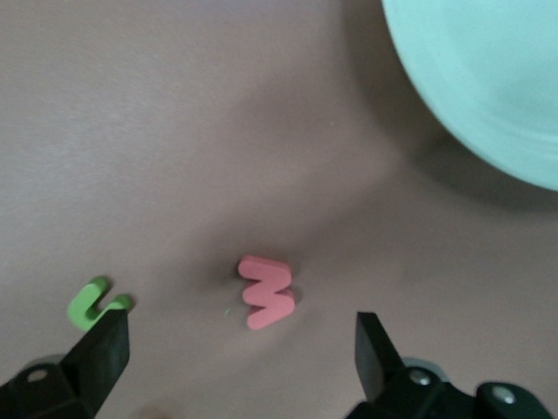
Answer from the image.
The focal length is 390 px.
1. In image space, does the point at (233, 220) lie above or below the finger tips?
The point at (233, 220) appears above the finger tips in the image.
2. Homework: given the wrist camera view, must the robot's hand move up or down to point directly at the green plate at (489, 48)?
Should be up.
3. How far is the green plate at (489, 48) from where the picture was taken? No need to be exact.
16 centimetres from the camera.
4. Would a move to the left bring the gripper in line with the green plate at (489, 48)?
no
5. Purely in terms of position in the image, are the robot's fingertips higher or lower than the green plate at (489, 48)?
In the image, the robot's fingertips appear lower than the green plate at (489, 48).
